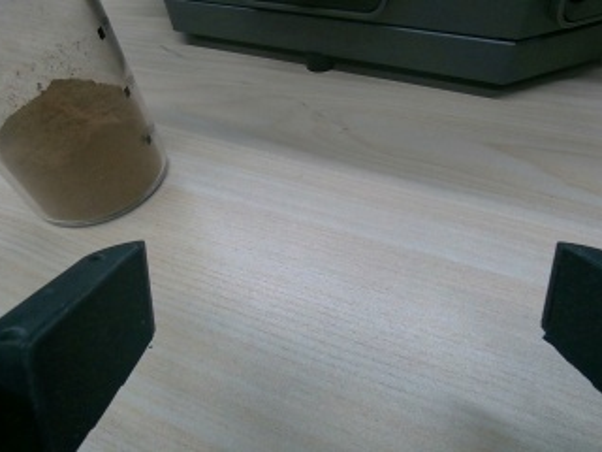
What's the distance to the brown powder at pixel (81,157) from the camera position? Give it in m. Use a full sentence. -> The range from the camera to the brown powder at pixel (81,157) is 0.195m.
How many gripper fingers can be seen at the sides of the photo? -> There are two gripper fingers in view.
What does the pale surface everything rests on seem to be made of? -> It seems to be made of wood or a wood-look laminate.
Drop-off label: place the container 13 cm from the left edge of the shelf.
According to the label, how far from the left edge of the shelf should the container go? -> The label says it should go 13 cm from the left edge of the shelf.
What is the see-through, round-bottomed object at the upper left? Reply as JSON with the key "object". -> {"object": "clear container"}
